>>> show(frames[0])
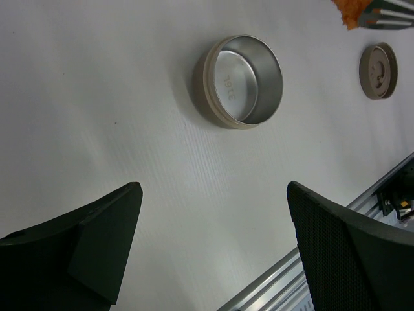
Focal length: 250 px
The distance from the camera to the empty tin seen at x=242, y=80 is 36.1 cm.
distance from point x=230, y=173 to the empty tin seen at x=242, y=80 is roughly 13.5 cm
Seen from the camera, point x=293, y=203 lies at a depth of 13.7 cm.
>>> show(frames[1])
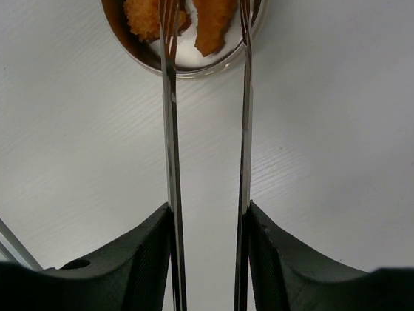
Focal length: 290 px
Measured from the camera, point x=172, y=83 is 25.7 cm away.
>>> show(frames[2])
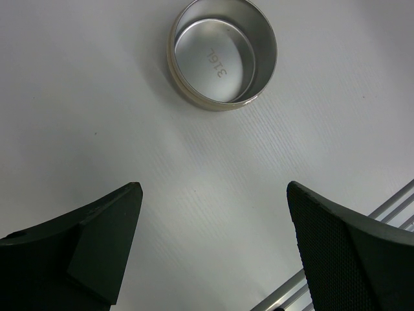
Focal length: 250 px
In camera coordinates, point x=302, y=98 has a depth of 33.1 cm.
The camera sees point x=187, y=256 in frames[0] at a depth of 33.8 cm.
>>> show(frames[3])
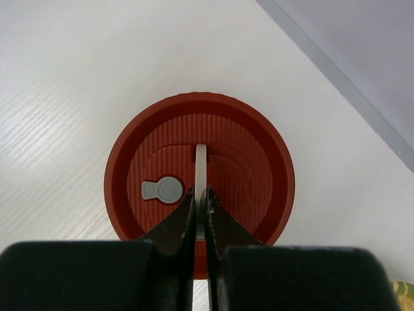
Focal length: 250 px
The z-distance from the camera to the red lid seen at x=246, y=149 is 14.8 cm.
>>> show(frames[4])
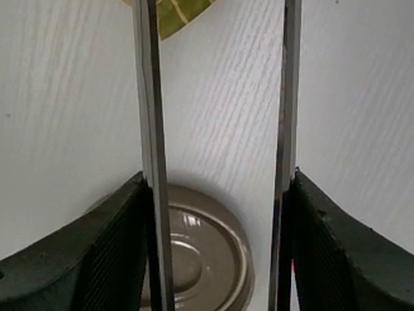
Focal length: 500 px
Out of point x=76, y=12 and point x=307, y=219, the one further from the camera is point x=76, y=12.
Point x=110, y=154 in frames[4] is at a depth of 28.4 cm.
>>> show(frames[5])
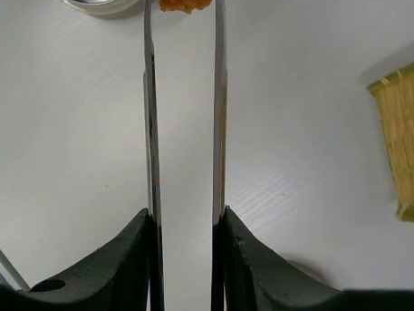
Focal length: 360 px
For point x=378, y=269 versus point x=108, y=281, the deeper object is point x=378, y=269.
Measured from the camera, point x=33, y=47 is 35.5 cm away.
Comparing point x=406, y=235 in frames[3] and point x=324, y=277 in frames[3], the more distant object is point x=406, y=235 in frames[3].
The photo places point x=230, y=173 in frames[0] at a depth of 36.5 cm.
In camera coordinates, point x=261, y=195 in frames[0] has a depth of 39.8 cm.
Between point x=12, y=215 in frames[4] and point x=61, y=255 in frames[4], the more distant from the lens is point x=12, y=215 in frames[4].
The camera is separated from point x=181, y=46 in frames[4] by 25.4 cm.
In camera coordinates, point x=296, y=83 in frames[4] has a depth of 26.3 cm.
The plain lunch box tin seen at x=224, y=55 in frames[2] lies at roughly 29.9 cm from the camera.
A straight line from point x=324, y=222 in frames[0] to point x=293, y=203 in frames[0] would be 4.0 cm long.
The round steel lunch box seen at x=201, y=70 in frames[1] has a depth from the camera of 23.3 cm.
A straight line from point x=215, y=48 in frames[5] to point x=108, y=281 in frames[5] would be 29.4 cm long.
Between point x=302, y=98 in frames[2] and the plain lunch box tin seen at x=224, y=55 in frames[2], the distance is 11.8 cm.
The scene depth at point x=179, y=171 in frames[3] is 14.4 cm.
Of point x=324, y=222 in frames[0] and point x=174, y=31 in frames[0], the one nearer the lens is point x=324, y=222 in frames[0].
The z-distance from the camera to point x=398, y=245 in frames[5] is 35.3 cm.
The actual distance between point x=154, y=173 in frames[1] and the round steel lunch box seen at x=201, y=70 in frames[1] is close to 11.1 cm.
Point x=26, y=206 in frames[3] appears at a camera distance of 20.4 cm.
